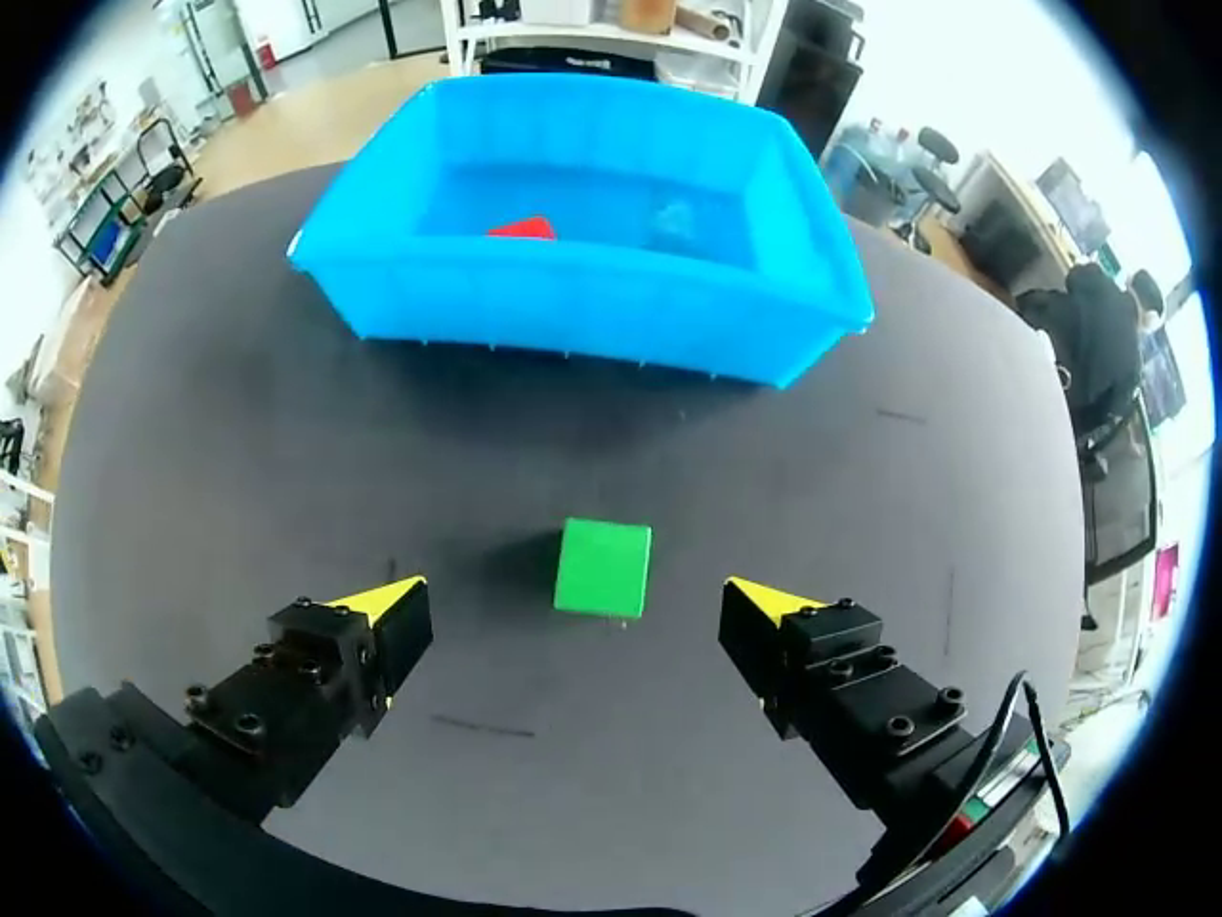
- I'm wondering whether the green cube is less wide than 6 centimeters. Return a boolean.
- true
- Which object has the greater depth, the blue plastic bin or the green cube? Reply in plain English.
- The blue plastic bin is further away.
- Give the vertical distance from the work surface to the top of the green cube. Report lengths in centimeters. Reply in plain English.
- It reaches 3 centimeters.
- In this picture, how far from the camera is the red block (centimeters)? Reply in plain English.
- Approximately 16 centimeters.
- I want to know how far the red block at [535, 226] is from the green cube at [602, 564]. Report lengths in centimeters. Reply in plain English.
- Roughly 15 centimeters in a straight line.
